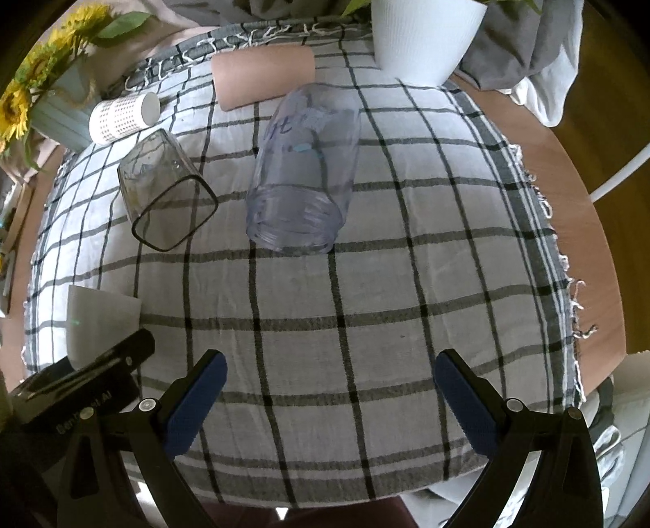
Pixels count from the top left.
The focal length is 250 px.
Q: distance from camera to the bare cloth @ (x=326, y=325)?
A: Looks like 166 millimetres.
Q: how far the pink cup @ (x=265, y=74) from the bare cloth @ (x=326, y=325)
A: The distance is about 249 millimetres.
Q: how far away is the smoky grey tumbler @ (x=167, y=189) from the camera in this shot
A: About 140 millimetres.
Q: Based on this photo, what's the distance between the smoky grey tumbler @ (x=167, y=189) and the point at (x=446, y=81)?
A: The distance is about 370 millimetres.
